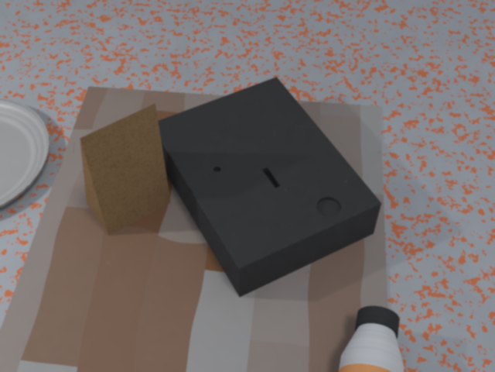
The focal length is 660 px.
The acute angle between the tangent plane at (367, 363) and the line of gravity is 78 degrees.
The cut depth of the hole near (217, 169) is 0.5 centimeters.
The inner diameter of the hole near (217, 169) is 0.6 centimeters.
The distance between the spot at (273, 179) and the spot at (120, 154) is 12.4 centimeters.
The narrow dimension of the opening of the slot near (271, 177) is 0.5 centimeters.
